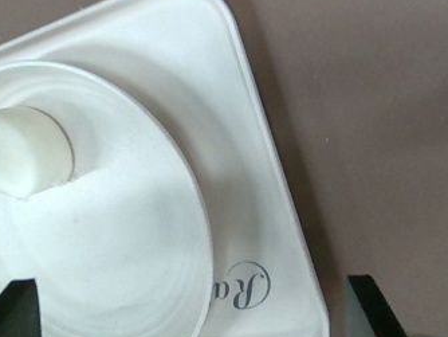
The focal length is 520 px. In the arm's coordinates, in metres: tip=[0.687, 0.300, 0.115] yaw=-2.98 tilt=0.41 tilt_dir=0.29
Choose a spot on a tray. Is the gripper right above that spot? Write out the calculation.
Tray: at (251, 163)
Going straight down, the gripper lands at: (292, 177)
Offset right in the picture: about -0.021 m
Offset up in the picture: about 0.007 m
Picture right, in the arm's axes = (cos(yaw), sin(yaw)) = (cos(-2.98), sin(-2.98)) = (-0.987, -0.161)
Picture up, in the arm's axes = (-sin(yaw), cos(yaw)) = (0.161, -0.987)
Move = offset right * picture right + offset up * picture up = -0.021 * (-0.987, -0.161) + 0.007 * (0.161, -0.987) = (0.022, -0.004) m
Goal = tip + move = (0.687, 0.300) + (0.022, -0.004) = (0.709, 0.296) m
Length of the move = sqrt(0.022^2 + (-0.004)^2) = 0.022 m
Lined up (within 0.02 m)? 0.022 >= 0.02, so no
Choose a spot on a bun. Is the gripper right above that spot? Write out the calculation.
Bun: at (12, 148)
Going straight down, the gripper lands at: (292, 177)
Offset right in the picture: about -0.152 m
Offset up in the picture: about 0.011 m
Picture right, in the arm's axes = (cos(yaw), sin(yaw)) = (cos(-2.98), sin(-2.98)) = (-0.987, -0.161)
Picture up, in the arm's axes = (-sin(yaw), cos(yaw)) = (0.161, -0.987)
Move = offset right * picture right + offset up * picture up = -0.152 * (-0.987, -0.161) + 0.011 * (0.161, -0.987) = (0.152, 0.014) m
Goal = tip + move = (0.687, 0.300) + (0.152, 0.014) = (0.839, 0.314) m
Length of the move = sqrt(0.152^2 + 0.014^2) = 0.153 m
Lined up (within 0.02 m)? 0.153 >= 0.02, so no
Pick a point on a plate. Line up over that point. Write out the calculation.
Plate: at (89, 242)
Going straight down, the gripper lands at: (292, 177)
Offset right in the picture: about -0.129 m
Offset up in the picture: about -0.055 m
Picture right, in the arm's axes = (cos(yaw), sin(yaw)) = (cos(-2.98), sin(-2.98)) = (-0.987, -0.161)
Picture up, in the arm's axes = (-sin(yaw), cos(yaw)) = (0.161, -0.987)
Move = offset right * picture right + offset up * picture up = -0.129 * (-0.987, -0.161) + (-0.055) * (0.161, -0.987) = (0.118, 0.075) m
Goal = tip + move = (0.687, 0.300) + (0.118, 0.075) = (0.805, 0.375) m
Length of the move = sqrt(0.118^2 + 0.075^2) = 0.140 m
Lined up before moving (within 0.02 m)? 0.140 >= 0.02, so no
